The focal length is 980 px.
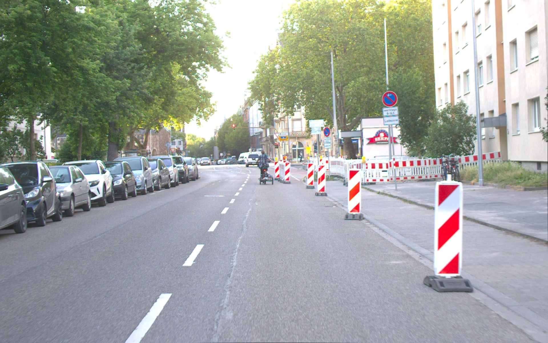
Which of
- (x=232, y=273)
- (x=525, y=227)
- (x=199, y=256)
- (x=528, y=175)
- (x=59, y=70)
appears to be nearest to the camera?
(x=232, y=273)

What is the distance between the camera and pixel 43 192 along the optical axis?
73.9 ft

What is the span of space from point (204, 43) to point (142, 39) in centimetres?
956

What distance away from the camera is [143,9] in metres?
59.9

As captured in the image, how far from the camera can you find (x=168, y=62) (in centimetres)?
6259

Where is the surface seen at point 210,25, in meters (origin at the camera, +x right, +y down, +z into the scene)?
(-4.13, -9.52, 65.67)

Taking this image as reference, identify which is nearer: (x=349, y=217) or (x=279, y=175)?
(x=349, y=217)

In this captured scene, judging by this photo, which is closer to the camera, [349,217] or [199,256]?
[199,256]

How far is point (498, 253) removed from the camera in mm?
14632

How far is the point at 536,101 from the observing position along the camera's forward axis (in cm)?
4034

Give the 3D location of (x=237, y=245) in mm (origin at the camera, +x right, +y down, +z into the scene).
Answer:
(-589, 1317, 16751)

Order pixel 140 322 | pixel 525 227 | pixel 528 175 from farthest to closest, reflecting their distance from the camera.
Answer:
pixel 528 175 → pixel 525 227 → pixel 140 322

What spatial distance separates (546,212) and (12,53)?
23.6 meters

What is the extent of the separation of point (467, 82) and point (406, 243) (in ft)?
152

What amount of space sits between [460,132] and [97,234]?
3332cm

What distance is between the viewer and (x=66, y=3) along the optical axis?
38593 mm

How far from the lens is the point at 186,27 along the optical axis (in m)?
60.0

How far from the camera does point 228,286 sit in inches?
455

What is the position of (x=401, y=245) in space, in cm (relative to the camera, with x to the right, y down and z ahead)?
(220, 131, 1666)

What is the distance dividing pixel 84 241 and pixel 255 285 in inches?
263

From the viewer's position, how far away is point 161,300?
1042 centimetres

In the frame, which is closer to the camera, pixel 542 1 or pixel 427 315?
pixel 427 315

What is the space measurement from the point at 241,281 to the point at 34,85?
28805 mm
